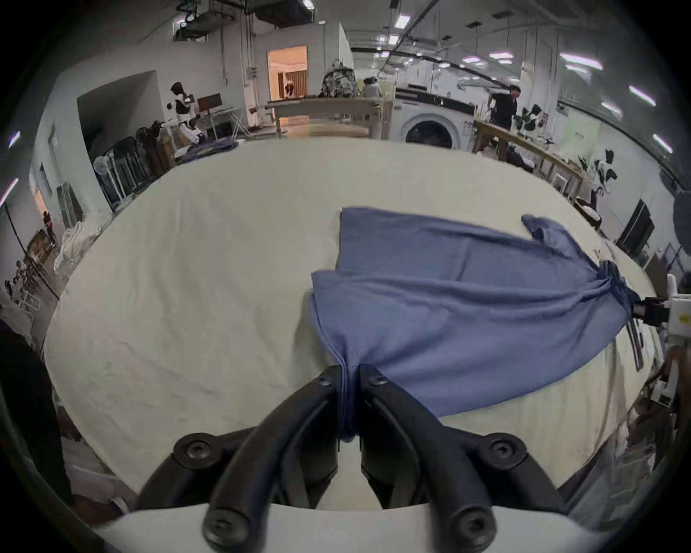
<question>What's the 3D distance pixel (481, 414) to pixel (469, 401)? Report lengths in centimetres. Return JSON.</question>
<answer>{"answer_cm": 4.2}</answer>
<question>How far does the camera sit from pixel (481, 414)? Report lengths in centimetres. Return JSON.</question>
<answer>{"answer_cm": 15.5}</answer>
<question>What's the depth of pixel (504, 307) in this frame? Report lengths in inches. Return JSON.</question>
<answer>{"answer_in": 9.1}</answer>
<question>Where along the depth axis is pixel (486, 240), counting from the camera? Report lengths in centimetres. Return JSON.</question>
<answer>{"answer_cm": 32.7}</answer>
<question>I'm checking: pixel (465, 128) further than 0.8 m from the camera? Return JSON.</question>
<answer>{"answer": true}</answer>
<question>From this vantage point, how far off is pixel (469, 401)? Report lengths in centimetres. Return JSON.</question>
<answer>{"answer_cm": 14.8}</answer>
